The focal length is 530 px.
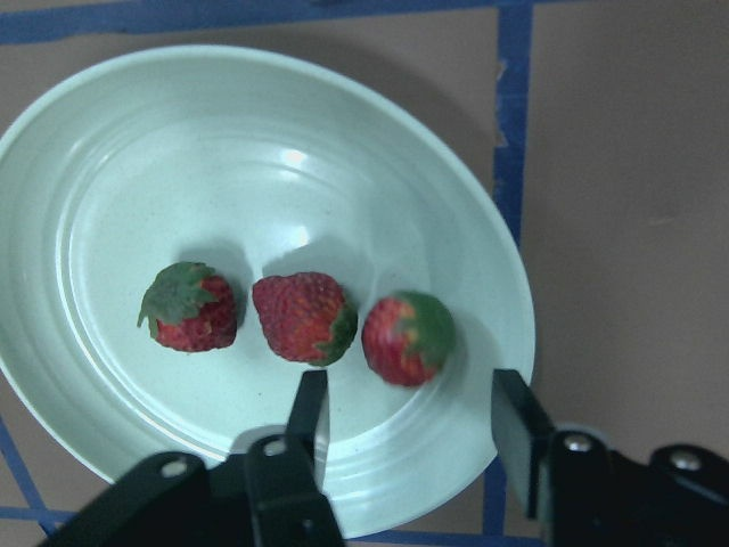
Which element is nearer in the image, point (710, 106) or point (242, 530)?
point (242, 530)

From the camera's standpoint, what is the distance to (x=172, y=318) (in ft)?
0.567

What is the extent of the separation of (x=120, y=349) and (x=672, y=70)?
21.4 centimetres

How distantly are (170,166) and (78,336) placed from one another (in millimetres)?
83

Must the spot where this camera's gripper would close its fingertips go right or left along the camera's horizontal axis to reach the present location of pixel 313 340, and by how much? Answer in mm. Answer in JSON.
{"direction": "left", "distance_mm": 30}

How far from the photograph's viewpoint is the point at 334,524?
8.2 centimetres

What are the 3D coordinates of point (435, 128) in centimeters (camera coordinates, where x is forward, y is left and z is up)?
(16.6, -1.9, 4.5)

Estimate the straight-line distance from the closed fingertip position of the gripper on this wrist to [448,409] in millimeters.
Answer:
46

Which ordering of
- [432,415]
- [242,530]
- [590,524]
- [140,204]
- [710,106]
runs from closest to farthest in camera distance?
[590,524] < [242,530] < [710,106] < [140,204] < [432,415]

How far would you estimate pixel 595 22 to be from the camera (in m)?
0.149

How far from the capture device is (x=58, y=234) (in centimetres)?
18.7

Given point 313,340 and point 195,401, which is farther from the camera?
point 195,401

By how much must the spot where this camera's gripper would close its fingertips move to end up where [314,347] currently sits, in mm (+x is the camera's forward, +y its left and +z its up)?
(8, 30, 15)

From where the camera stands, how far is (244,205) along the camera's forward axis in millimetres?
179

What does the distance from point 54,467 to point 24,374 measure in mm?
85

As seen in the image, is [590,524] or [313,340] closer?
[590,524]

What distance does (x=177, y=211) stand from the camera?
0.601 feet

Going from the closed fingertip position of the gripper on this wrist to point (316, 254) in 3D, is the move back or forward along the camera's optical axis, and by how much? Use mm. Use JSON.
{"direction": "forward", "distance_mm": 25}

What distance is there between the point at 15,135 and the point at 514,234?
0.521 ft

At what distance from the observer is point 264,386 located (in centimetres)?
21.3

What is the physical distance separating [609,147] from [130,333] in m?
0.184

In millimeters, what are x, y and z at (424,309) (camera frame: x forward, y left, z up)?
(175, -17, -12)

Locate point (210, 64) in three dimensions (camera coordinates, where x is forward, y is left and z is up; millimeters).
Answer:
(150, 46, 58)

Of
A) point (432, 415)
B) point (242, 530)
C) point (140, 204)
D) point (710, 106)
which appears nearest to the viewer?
point (242, 530)

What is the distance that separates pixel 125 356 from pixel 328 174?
0.115 m

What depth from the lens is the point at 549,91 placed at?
0.158 m

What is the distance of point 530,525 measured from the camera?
241mm
